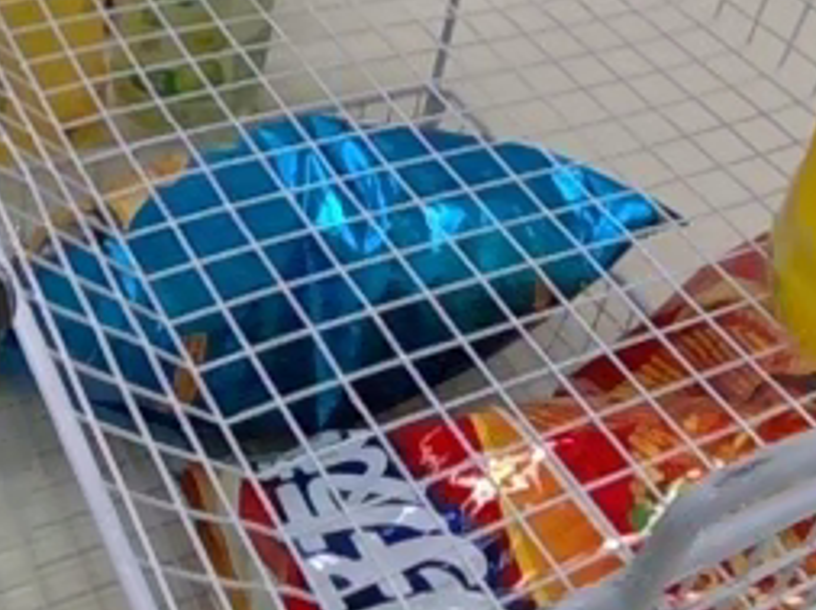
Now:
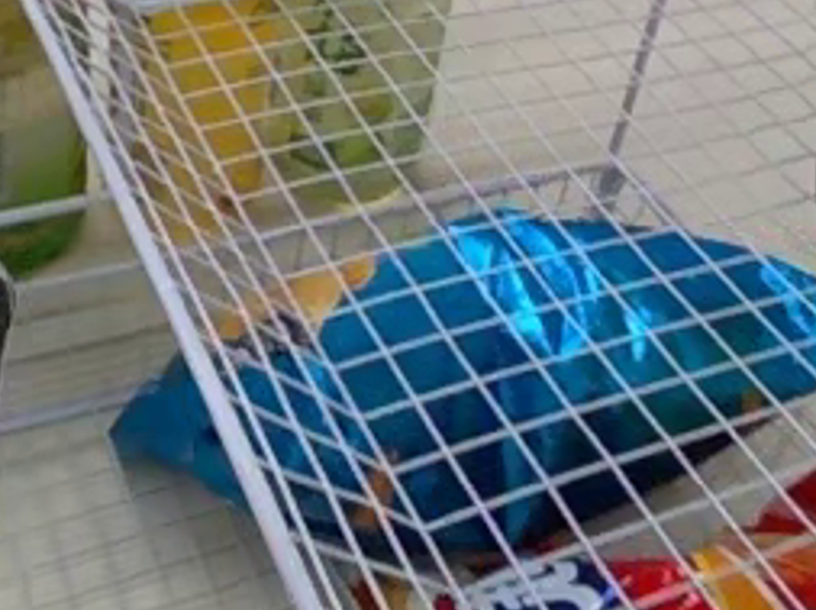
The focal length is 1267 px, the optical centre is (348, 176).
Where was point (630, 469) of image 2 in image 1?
[422, 362]
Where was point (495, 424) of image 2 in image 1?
[297, 324]
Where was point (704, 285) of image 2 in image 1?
[497, 182]
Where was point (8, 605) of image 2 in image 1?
out of view
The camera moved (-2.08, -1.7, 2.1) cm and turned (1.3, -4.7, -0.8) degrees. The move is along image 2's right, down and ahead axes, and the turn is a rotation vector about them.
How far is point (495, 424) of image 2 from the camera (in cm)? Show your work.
Match in image 1: (297, 324)
Lens distortion: small
With the camera's turn undone = (297, 324) rotated by (-1.3, 4.7, 0.8) degrees = (399, 353)
Parallax in x = 399 − 495 = -96 px
Pixels from centre = 399 − 348 = 51 px
Depth = (focal length × move right − pixels from centre × move ahead) / parallax = (1267 × (-2.08) − 51 × 2.1) / (-96) = (-2635.36 − 107.1) / (-96) = -2742.46 / (-96) = 28.6 cm
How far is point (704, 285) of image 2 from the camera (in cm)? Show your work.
Match in image 1: (497, 182)
Lens distortion: small
With the camera's turn undone = (497, 182) rotated by (-1.3, 4.7, 0.8) degrees = (603, 214)
Parallax in x = 603 − 704 = -101 px
Pixels from centre = 603 − 348 = 255 px
Depth = (focal length × move right − pixels from centre × move ahead) / parallax = (1267 × (-2.08) − 255 × 2.1) / (-101) = (-2635.36 − 535.5) / (-101) = -3170.86 / (-101) = 31.4 cm
